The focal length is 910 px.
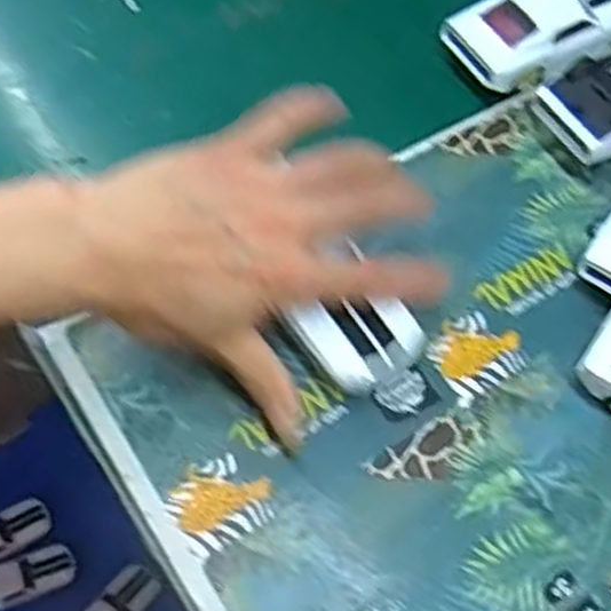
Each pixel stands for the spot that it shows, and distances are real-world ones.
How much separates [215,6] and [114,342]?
0.248m

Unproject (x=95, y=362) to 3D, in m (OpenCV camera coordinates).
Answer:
(-0.103, 0.028, 0.452)

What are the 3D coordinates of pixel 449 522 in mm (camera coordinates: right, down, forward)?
(65, 98, 406)

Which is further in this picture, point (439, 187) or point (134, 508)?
point (439, 187)

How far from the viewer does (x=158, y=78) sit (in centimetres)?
57.0

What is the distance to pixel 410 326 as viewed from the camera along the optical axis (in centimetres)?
43.7

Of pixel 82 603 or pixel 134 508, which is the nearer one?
pixel 134 508

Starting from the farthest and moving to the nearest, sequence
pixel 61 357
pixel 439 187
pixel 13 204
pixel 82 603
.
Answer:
pixel 82 603 > pixel 439 187 > pixel 61 357 > pixel 13 204

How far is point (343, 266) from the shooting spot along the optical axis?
0.434 m

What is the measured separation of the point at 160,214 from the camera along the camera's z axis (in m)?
0.399

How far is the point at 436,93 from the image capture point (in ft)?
1.821

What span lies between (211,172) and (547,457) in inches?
8.01

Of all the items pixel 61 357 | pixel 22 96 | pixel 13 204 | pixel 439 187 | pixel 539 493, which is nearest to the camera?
pixel 13 204

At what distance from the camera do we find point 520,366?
0.447 meters

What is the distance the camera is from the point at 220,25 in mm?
583

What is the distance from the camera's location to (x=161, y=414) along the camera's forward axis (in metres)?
0.437

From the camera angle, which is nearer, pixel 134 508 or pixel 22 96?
pixel 134 508

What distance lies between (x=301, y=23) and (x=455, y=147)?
138mm

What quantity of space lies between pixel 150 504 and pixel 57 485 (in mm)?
801

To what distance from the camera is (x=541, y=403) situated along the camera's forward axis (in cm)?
43.5

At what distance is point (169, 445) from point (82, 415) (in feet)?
0.146

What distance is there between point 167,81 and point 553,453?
32.2cm

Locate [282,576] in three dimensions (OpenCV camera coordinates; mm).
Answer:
(-10, 118, 394)
